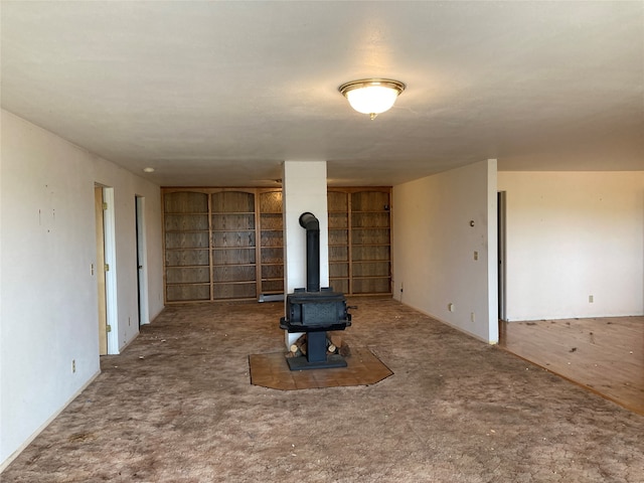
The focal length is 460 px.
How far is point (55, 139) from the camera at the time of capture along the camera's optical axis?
3631mm

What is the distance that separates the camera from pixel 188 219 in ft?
29.4

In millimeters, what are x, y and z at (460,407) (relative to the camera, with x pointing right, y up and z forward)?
(1074, -1285, 3602)

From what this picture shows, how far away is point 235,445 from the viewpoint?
303cm

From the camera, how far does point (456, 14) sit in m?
1.68

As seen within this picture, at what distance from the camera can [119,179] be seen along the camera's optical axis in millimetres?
5539

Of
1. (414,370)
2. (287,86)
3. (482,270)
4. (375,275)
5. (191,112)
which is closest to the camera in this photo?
(287,86)

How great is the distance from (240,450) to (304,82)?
2.28 m

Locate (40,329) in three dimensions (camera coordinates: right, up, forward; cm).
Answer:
(-198, -62, 326)

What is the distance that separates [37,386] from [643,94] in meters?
4.34

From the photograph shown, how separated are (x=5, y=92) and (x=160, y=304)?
6021 millimetres

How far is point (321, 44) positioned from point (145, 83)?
1.03 meters

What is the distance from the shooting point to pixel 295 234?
17.4 feet

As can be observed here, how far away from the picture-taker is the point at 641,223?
7.13 meters

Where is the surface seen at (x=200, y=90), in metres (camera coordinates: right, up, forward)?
(-0.67, 0.83, 2.55)

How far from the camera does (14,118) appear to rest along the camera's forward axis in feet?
9.74

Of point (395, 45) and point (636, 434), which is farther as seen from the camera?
point (636, 434)

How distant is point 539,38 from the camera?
6.28 feet

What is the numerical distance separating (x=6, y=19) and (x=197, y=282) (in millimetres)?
7584

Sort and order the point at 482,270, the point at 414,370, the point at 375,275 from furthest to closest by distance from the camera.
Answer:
the point at 375,275 → the point at 482,270 → the point at 414,370

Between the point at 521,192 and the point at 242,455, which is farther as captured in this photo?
the point at 521,192

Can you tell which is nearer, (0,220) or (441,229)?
(0,220)

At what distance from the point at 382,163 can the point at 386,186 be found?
3.42 m
